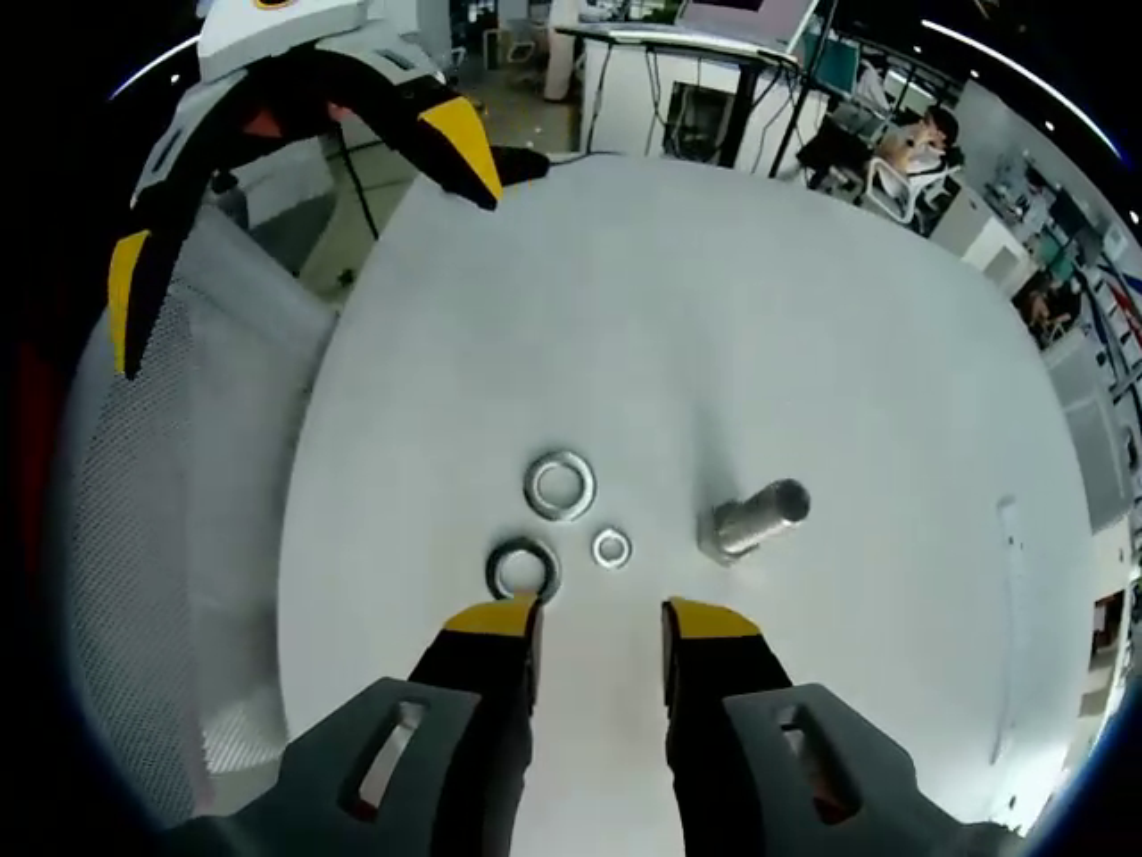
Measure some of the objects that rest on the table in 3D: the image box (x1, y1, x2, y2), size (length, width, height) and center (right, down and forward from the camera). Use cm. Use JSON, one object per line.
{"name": "silver metal bolt", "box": [698, 478, 810, 566], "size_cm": [2.4, 2.3, 6.7], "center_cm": [7.3, 4.1, 14.5]}

